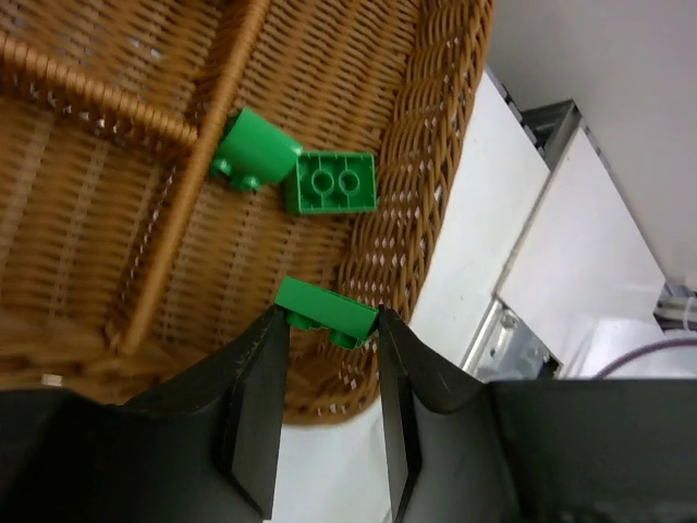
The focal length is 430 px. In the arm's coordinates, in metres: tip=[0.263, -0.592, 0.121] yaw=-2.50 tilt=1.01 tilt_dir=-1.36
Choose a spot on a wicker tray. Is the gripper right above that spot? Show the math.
Wicker tray: at (107, 130)
Going straight down, the gripper lands at: (333, 315)
Error right in the image ≈ -0.064 m
Error up in the image ≈ 0.075 m
Image right, in the arm's axes = (cos(yaw), sin(yaw)) = (cos(-2.50), sin(-2.50)) = (-0.801, -0.598)
Image up, in the arm's axes = (-sin(yaw), cos(yaw)) = (0.598, -0.801)
Move = error right × image right + error up × image up = -0.064 × (-0.801, -0.598) + 0.075 × (0.598, -0.801) = (0.096, -0.022) m
Target = tip + move = (0.263, -0.592) + (0.096, -0.022) = (0.359, -0.614) m
Length of the move = √(0.096² + (-0.022)²) = 0.098 m
Lined up (within 0.02 m)? 0.098 ≥ 0.02, so no
